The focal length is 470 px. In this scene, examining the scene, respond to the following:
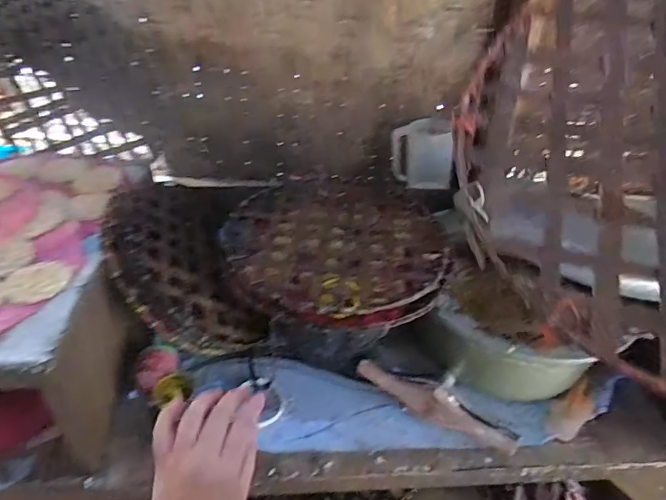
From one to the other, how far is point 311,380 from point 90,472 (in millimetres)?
366

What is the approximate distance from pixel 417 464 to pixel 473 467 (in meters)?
0.086

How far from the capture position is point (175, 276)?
0.776 m

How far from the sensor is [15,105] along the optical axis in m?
1.080

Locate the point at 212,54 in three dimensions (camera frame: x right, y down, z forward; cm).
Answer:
(-26.6, -43.0, 102.4)

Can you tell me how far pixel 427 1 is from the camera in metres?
0.951

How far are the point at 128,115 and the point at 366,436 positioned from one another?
0.887 m

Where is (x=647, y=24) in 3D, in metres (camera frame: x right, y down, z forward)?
(0.275, -0.197, 0.407)

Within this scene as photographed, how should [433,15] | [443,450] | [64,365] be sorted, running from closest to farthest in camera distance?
[64,365]
[443,450]
[433,15]

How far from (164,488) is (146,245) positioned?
0.480 metres

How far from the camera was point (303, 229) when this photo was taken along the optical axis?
815 mm

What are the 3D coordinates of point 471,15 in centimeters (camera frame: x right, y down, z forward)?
(28.8, -48.8, 96.8)

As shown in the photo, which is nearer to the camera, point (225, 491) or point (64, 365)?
point (225, 491)

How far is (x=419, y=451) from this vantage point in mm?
729

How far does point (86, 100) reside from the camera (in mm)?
1075

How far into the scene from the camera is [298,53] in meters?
1.032

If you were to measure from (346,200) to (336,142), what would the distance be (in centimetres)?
31.9

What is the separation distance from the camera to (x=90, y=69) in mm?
1039

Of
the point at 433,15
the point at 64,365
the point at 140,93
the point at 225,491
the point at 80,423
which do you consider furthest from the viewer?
the point at 140,93

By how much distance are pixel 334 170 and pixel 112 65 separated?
0.555 metres

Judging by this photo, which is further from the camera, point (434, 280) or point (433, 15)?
point (433, 15)

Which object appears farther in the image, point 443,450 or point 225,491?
point 443,450

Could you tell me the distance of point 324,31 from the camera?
3.278ft
